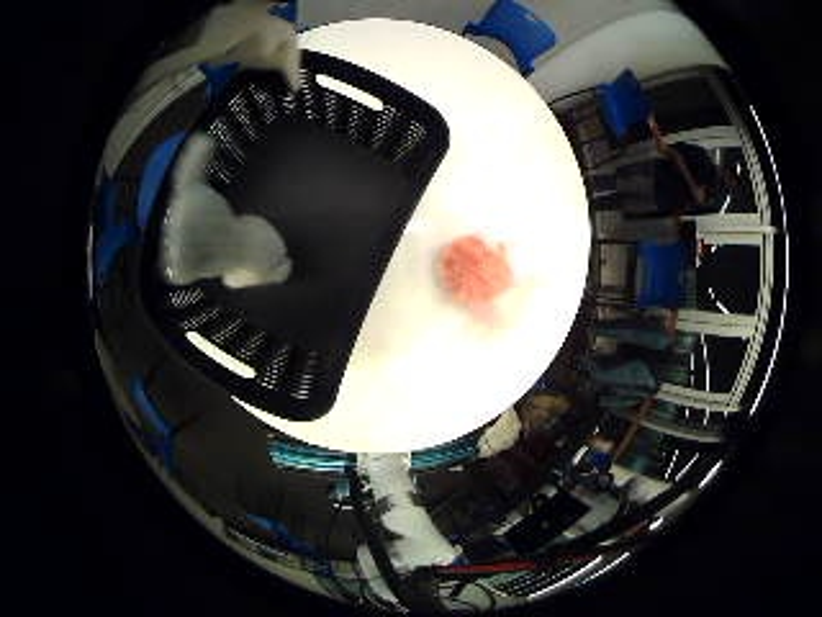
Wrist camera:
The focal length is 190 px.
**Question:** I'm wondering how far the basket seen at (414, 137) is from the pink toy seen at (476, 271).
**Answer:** 0.197 metres

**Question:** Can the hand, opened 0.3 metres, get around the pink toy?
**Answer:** yes

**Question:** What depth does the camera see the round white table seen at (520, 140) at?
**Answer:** 0.397 metres

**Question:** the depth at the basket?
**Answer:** 0.224 metres

